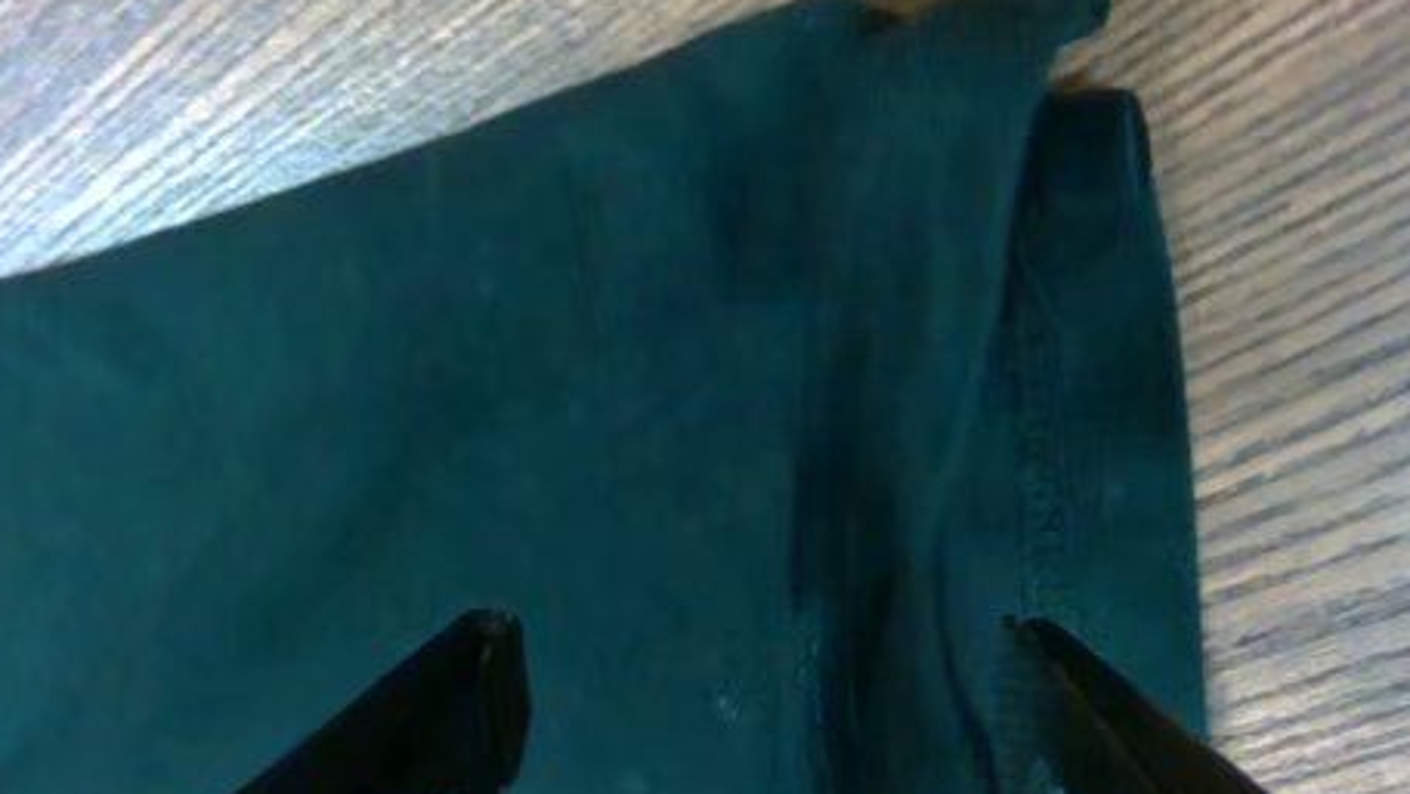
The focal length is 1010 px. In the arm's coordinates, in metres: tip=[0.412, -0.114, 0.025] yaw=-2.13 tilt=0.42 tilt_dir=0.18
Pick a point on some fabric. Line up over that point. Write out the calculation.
Fabric: at (681, 372)
Spot straight below the gripper: (836, 534)
Error right in the image ≈ -0.022 m
Error up in the image ≈ 0.019 m
Image right, in the arm's axes = (cos(yaw), sin(yaw)) = (cos(-2.13), sin(-2.13)) = (-0.531, -0.848)
Image up, in the arm's axes = (-sin(yaw), cos(yaw)) = (0.848, -0.531)
Move = error right × image right + error up × image up = -0.022 × (-0.531, -0.848) + 0.019 × (0.848, -0.531) = (0.028, 0.009) m
Target = tip + move = (0.412, -0.114) + (0.028, 0.009) = (0.440, -0.105) m
Length of the move = √(0.028² + 0.009²) = 0.029 m
Lined up already (within 0.02 m)? 0.029 ≥ 0.02, so no
